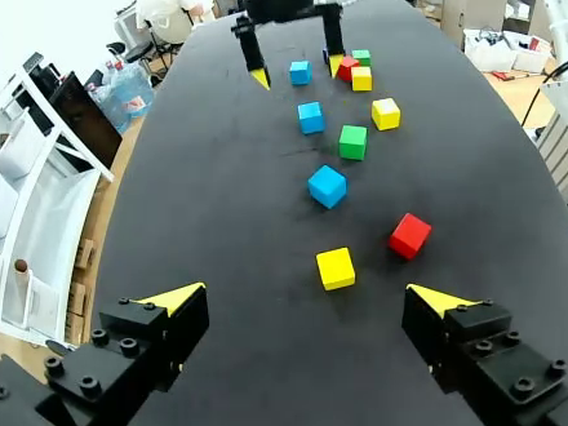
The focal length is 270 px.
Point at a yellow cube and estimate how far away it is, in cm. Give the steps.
Location: (334, 266)
Edges: (319, 273), (352, 265)
Size in pixels = sqrt((352 - 319)^2 + (273 - 265)^2) = 34 px
Physical size: about 3.1 cm
Depth = focal length * physical size / size in pixels = 270 * 3.1 / 34 = 24.6 cm
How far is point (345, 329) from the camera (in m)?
0.235
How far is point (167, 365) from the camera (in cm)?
6.9
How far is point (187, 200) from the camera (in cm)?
34.9
